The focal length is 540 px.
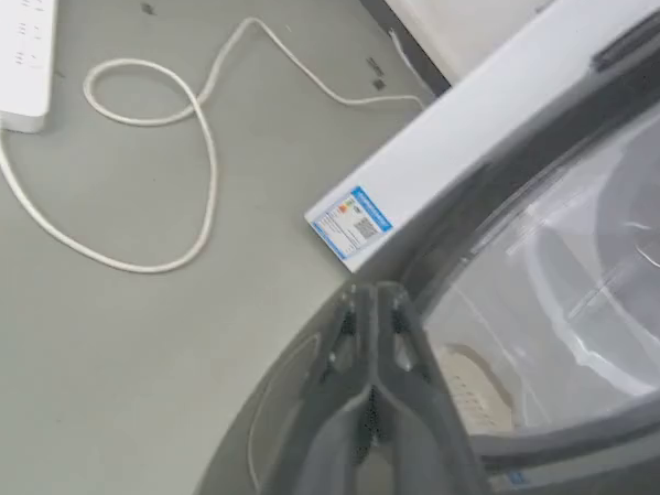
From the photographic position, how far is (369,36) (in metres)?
1.08

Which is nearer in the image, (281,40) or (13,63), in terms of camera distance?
(13,63)

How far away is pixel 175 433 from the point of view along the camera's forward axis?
22.21 inches

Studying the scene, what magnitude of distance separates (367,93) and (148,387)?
25.69 inches

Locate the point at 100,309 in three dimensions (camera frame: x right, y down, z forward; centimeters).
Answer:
(-23.8, 6.5, 58.1)

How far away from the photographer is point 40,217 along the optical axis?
58.5cm

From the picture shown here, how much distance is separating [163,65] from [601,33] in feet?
1.88

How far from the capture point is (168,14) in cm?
81.5

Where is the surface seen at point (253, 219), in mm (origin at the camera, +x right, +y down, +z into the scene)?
(-101, -35, 732)

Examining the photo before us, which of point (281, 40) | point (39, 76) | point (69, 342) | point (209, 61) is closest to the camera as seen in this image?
point (69, 342)

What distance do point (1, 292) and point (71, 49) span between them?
33.2cm

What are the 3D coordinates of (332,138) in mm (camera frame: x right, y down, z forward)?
(3, -176, 887)

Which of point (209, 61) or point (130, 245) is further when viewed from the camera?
point (209, 61)

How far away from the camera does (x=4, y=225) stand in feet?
1.87

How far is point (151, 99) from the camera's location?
732 millimetres

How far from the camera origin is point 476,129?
20.96 inches

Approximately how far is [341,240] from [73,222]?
314 mm

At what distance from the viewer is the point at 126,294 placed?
1.973ft

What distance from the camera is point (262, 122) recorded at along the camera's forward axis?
820mm

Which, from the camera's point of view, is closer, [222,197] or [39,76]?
[39,76]

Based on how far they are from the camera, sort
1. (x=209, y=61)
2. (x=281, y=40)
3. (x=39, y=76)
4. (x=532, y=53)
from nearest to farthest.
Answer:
(x=532, y=53) < (x=39, y=76) < (x=209, y=61) < (x=281, y=40)

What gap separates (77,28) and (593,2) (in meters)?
0.62

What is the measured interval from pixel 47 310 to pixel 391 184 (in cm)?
38.3
